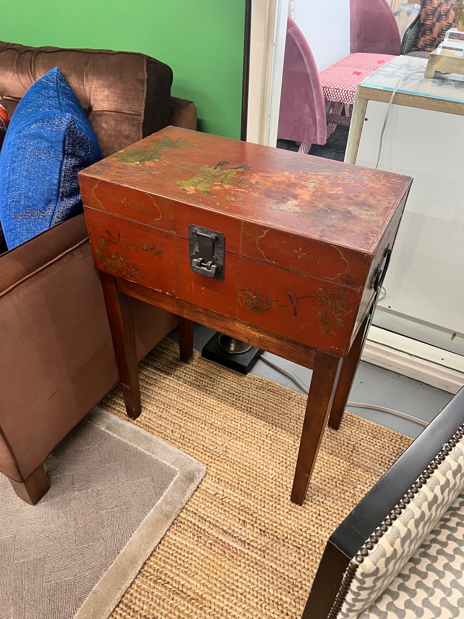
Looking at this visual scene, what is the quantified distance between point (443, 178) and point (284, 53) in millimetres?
553

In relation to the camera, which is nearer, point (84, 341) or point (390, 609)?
point (390, 609)

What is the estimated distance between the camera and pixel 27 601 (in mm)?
921

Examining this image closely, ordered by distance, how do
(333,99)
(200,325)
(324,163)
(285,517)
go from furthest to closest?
1. (200,325)
2. (333,99)
3. (285,517)
4. (324,163)

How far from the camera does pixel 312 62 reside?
1.26 meters

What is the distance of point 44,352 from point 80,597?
1.68 ft

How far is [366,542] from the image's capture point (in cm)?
52

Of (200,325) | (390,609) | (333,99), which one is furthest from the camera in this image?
(200,325)

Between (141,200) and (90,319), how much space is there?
1.22 ft

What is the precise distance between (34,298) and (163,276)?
0.26 m

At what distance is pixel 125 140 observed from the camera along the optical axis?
3.83ft

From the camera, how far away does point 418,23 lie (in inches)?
43.5

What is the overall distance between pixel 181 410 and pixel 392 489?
83cm

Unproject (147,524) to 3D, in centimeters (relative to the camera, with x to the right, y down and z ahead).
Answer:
(-20, 50, 104)

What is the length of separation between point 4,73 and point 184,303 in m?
0.94

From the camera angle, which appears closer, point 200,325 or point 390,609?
point 390,609

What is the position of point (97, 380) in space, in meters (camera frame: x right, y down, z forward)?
(-0.35, 0.18, 1.16)

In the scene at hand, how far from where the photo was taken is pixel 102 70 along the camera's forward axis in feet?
3.81

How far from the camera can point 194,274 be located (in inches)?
33.1

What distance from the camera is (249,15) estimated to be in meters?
1.10

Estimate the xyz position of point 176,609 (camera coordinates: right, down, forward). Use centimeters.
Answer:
(-11, 61, 91)

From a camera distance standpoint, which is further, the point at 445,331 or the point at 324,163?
the point at 445,331

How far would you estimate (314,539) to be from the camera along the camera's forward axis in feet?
3.37
